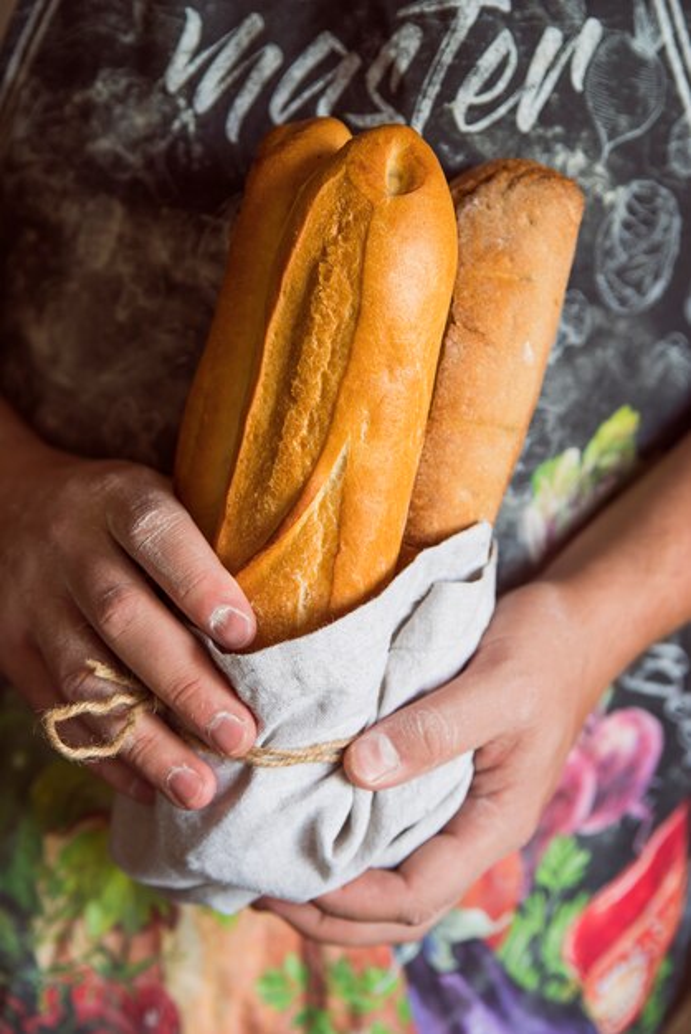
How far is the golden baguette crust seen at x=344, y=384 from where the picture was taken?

0.713 m

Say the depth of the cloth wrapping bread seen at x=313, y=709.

0.737 m

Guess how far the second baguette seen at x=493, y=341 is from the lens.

0.773 m

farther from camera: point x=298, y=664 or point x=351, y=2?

point x=351, y=2

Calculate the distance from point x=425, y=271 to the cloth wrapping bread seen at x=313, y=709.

0.186 m

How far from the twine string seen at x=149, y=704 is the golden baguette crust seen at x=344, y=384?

0.165 m

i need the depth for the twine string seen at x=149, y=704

0.760 m

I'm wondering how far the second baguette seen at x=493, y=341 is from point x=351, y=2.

0.197 m

